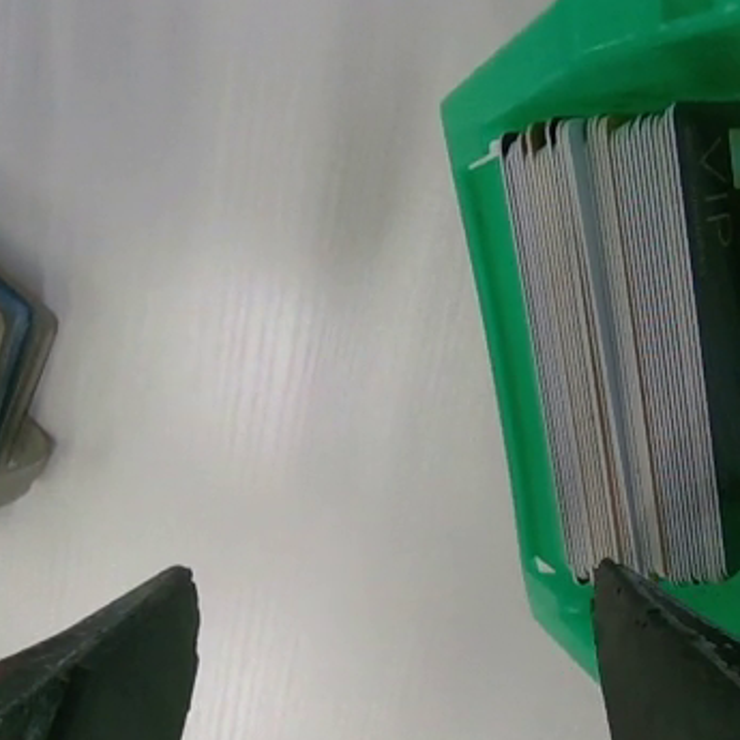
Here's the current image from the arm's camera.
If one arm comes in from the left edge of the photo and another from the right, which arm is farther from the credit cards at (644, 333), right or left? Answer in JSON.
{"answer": "left"}

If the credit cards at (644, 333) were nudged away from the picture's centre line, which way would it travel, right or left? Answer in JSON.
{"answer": "right"}

